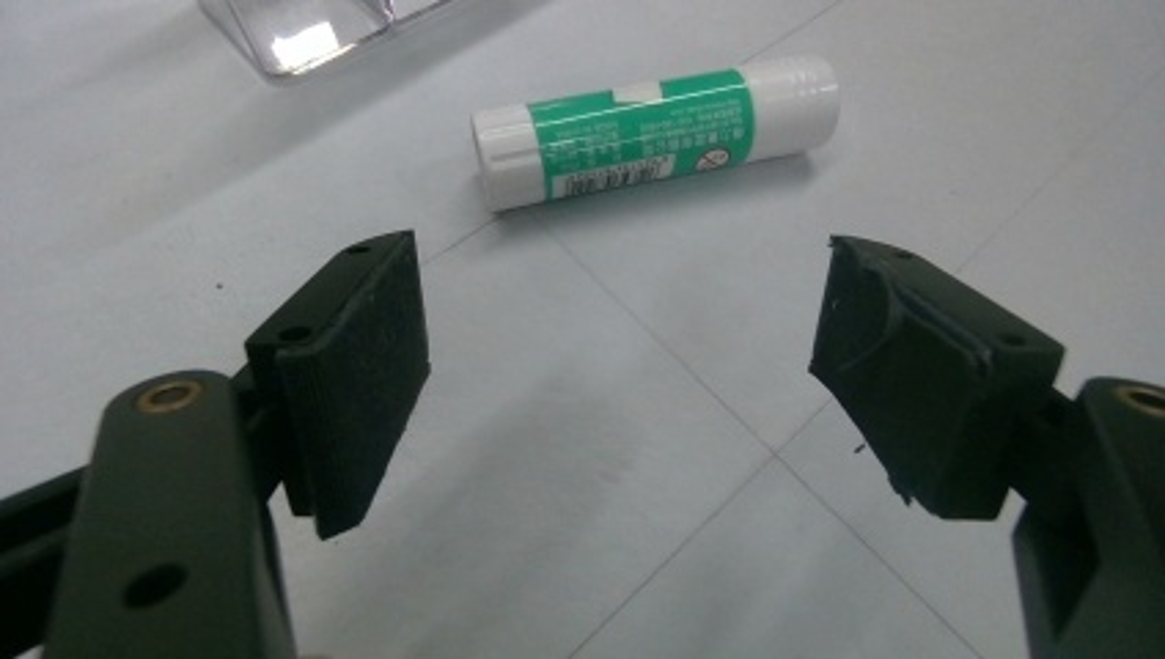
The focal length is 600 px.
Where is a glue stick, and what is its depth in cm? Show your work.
Location: (649, 130)
Endpoints: (479, 162), (836, 99)
Size in pixels = sqrt((836 - 479)^2 + (162 - 99)^2) = 363 px
Physical size: about 9.6 cm
Distance from the camera = focal length * physical size / size in pixels = 600 * 9.6 / 363 = 15.9 cm
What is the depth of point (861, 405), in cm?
9.7
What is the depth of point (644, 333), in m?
0.147
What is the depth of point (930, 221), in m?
0.167
